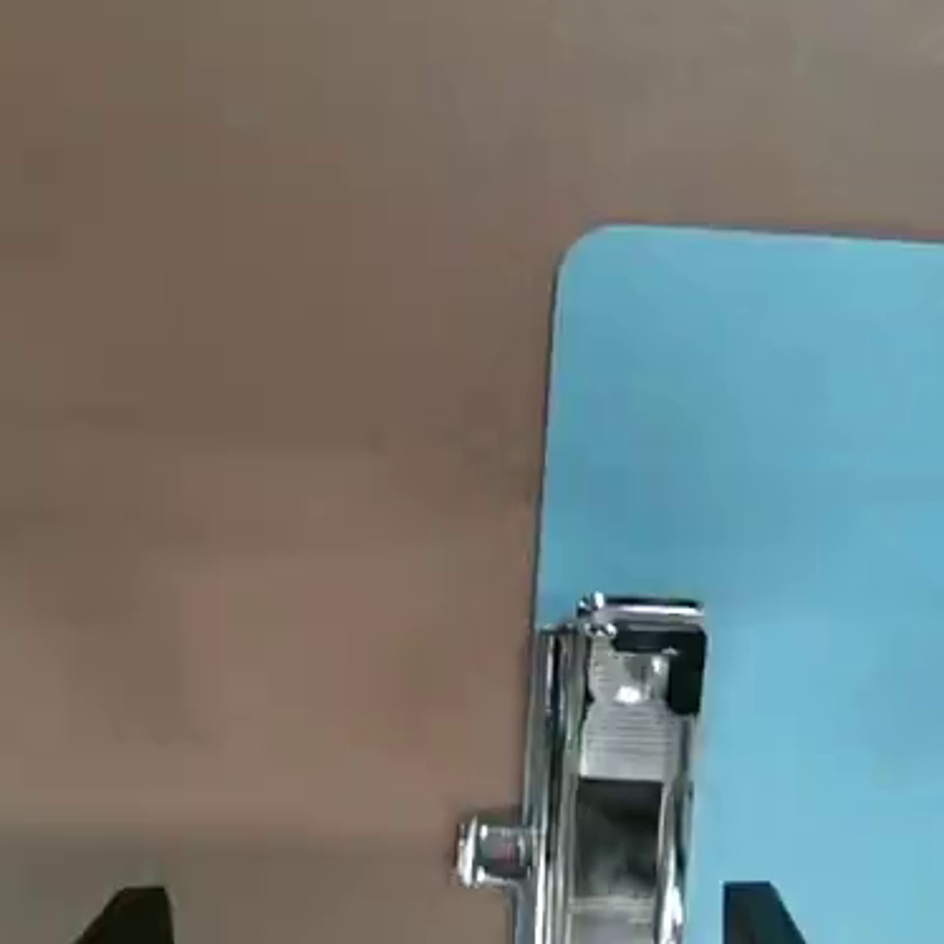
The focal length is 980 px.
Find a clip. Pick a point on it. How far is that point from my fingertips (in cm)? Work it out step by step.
Where the fingertips would meet: pixel (457, 894), depth ≈ 15.6 cm
Clip: pixel (614, 851), depth ≈ 17.0 cm
Ahead = object depth - fingertip depth = 17.0 - 15.6 = 1.4 cm
Right of the fingertips ≈ 2.7 cm
Down from the fingertips ≈ -0.2 cm
Straight-line distance = sqrt(ahead^2 + right^2 + down^2) = sqrt(1.4^2 + 2.7^2 + (-0.2)^2) = 3.0 cm
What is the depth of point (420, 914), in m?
0.176
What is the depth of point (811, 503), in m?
0.166
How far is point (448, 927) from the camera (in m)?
0.176
